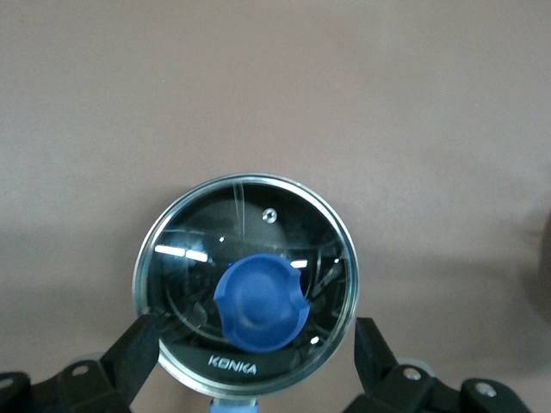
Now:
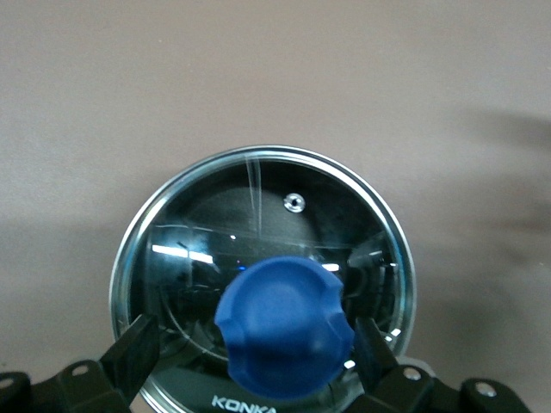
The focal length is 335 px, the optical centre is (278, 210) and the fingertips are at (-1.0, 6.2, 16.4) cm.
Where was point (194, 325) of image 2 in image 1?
[193, 307]
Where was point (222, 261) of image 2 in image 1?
[216, 258]
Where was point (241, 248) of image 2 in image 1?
[228, 249]
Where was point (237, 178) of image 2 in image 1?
[225, 193]
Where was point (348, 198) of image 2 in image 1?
[310, 212]
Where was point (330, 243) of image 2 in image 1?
[295, 245]
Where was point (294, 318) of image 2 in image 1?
[268, 297]
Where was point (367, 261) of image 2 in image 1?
[323, 260]
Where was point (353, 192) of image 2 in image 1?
[314, 208]
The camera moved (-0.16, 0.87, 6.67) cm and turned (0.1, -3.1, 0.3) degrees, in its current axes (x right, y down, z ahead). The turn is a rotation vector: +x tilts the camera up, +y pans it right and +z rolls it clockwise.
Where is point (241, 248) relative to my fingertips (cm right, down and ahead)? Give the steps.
Same point in image 1: (228, 249)
Lens distortion: small
Without the rotation = (228, 249) rotated by (-0.1, 3.1, -0.3) degrees = (247, 250)
Disparity in x = 247 - 241 = 6 px, too small to triangulate
Depth ≈ 23.5 cm
Right of the camera = (x - centre x) * depth / focal length = (241 - 278) * 23.5 / 335 = -2.6 cm
Down from the camera = (y - centre y) * depth / focal length = (248 - 210) * 23.5 / 335 = 2.7 cm
From the fingertips = (right, down, depth) - fingertips = (-2.6, 2.7, 23.5) - (-1.0, 6.2, 16.4) = (-1.6, -3.5, 7.1) cm
If I closed now, would that point be between the fingertips? no
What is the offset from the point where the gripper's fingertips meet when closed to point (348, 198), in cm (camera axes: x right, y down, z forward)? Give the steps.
Same point in image 1: (310, 212)
Lens distortion: small
Without the rotation = (310, 212) rotated by (-0.1, 3.1, -0.3) degrees = (328, 212)
Disparity in x = 328 - 348 = -20 px
Pixels from centre = 328 - 278 = 50 px
Depth = (focal length * move right - pixels from centre * move ahead) / disparity = (335 * (-0.16) - 50 * 6.67) / (-20) = (-53.6 - 333.5) / (-20) = -387.1 / (-20) = 19.4 cm
Right of the camera = (x - centre x) * depth / focal length = (348 - 278) * 19.4 / 335 = 4.1 cm
Down from the camera = (y - centre y) * depth / focal length = (198 - 210) * 19.4 / 335 = -0.7 cm
From the fingertips = (right, down, depth) - fingertips = (4.1, -0.7, 19.4) - (-1.0, 6.2, 16.4) = (5.1, -6.9, 3.0) cm
If I closed now, would that point be between the fingertips? no
